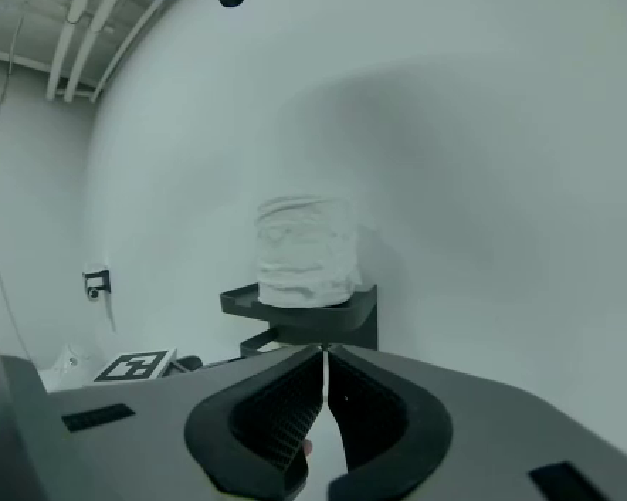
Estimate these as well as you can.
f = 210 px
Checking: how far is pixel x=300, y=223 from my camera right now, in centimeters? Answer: 18.2
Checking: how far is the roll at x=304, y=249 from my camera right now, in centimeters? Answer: 18.2
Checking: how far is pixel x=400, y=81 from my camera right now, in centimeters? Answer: 20.3
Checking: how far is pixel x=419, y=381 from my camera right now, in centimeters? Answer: 6.7
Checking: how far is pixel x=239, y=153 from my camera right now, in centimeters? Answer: 32.8
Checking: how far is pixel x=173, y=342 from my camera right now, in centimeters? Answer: 47.7
